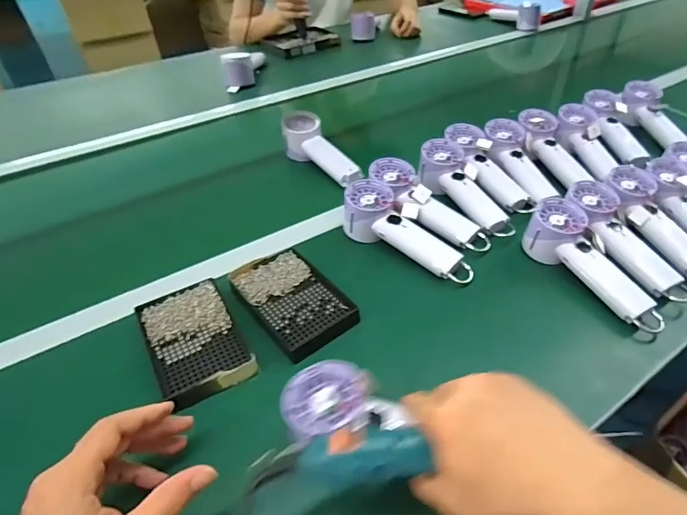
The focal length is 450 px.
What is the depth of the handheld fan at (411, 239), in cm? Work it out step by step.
Endpoints: (343, 214), (473, 270)
Actual size ~ 18.6 cm
Size in the image = sqrt((473 - 343)**2 + (270 - 214)**2) = 142 px
Distance from the camera = focal length * actual size / size in the image = 450 * 18.6 / 142 = 58.9 cm
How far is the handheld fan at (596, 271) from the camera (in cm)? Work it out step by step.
Endpoints: (525, 228), (664, 322)
Actual size ~ 20.0 cm
Size in the image = sqrt((664 - 525)**2 + (322 - 228)**2) = 168 px
Distance from the camera = focal length * actual size / size in the image = 450 * 20.0 / 168 = 53.6 cm
